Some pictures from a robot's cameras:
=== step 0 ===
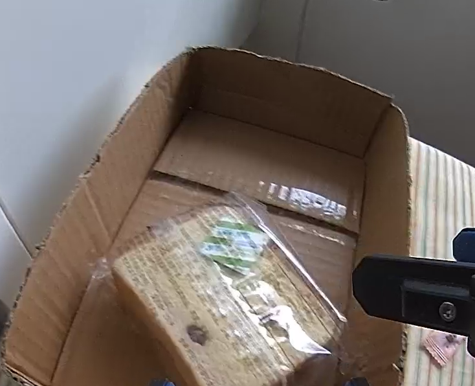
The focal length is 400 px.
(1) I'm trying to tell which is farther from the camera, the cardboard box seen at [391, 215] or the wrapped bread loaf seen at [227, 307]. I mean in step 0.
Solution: the cardboard box
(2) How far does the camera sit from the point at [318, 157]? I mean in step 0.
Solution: about 0.310 metres
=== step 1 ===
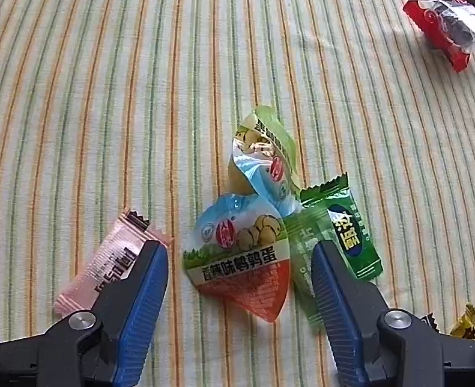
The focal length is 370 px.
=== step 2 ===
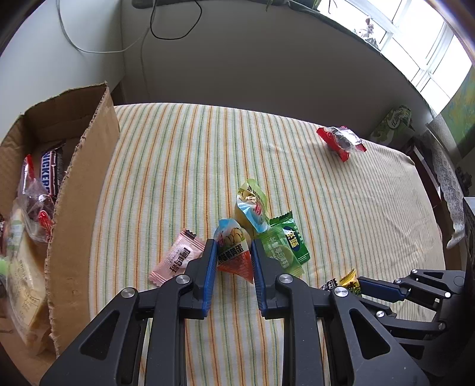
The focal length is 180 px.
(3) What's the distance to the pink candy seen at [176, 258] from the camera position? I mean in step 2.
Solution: about 0.123 metres
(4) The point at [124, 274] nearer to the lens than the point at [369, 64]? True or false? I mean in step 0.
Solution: true
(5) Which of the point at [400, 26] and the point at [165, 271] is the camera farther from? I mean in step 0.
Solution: the point at [400, 26]
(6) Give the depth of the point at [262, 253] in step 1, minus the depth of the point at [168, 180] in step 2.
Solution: -0.031 metres
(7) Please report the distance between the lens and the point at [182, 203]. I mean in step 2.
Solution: about 0.147 metres
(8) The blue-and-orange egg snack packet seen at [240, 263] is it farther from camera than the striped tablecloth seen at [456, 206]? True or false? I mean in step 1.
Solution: false
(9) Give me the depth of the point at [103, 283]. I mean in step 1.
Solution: about 0.124 metres
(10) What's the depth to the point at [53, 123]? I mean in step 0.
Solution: about 0.225 metres
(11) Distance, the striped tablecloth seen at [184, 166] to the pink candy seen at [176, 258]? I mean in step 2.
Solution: about 0.083 metres
